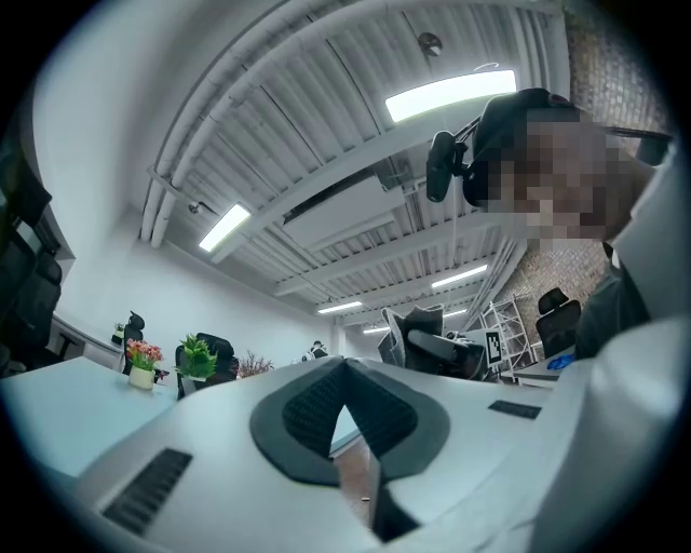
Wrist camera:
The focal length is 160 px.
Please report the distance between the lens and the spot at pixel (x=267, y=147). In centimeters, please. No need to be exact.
Maybe 164 cm.

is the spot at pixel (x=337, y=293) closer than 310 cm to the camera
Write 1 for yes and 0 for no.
0

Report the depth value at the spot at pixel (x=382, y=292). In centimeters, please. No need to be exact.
Roughly 512 cm.

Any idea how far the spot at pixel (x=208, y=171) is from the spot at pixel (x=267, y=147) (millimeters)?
Best guess: 1011 mm.

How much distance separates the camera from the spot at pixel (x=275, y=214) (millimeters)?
Estimated at 2209 mm.

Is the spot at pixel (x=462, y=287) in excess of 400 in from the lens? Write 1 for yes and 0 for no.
0

